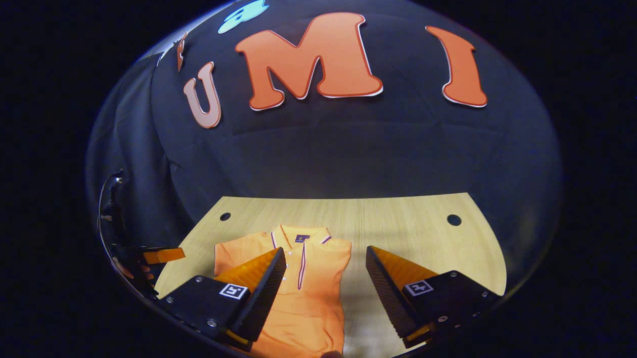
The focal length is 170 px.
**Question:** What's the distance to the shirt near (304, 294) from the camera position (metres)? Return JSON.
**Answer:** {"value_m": 0.255}

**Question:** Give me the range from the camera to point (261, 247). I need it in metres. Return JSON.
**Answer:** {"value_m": 0.395}

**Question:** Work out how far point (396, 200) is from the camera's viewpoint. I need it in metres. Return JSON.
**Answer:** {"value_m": 0.495}

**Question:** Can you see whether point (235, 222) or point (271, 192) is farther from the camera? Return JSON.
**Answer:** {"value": "point (271, 192)"}

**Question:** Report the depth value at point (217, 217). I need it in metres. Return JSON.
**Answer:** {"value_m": 0.547}

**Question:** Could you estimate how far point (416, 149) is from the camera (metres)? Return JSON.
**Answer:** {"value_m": 0.370}

